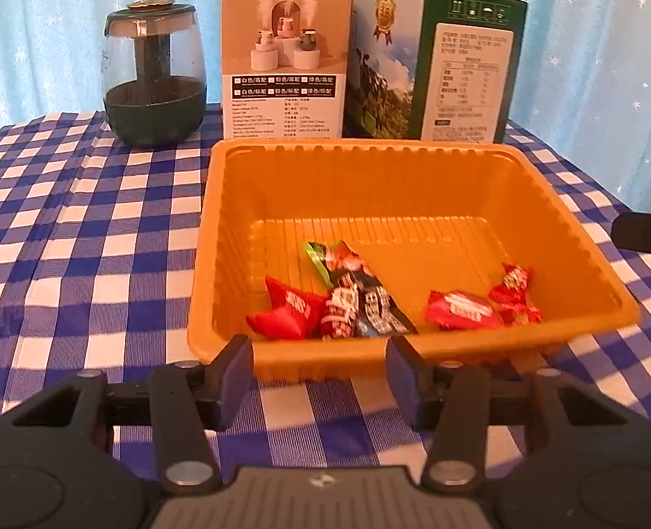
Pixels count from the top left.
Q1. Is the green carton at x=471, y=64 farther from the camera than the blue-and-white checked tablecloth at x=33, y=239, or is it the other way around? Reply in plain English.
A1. Between the green carton at x=471, y=64 and the blue-and-white checked tablecloth at x=33, y=239, the greater distance from the camera belongs to the green carton.

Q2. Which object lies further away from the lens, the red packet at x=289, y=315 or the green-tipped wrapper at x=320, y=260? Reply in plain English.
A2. Of the two, the red packet at x=289, y=315 and the green-tipped wrapper at x=320, y=260, the farther is the green-tipped wrapper.

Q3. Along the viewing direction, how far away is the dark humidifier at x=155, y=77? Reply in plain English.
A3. The dark humidifier at x=155, y=77 is at a depth of 0.451 meters.

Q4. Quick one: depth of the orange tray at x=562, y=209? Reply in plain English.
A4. The z-distance from the camera to the orange tray at x=562, y=209 is 0.320 meters.

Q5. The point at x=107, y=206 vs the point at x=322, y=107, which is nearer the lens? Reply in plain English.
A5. Of the point at x=107, y=206 and the point at x=322, y=107, the lower depth value goes to the point at x=107, y=206.

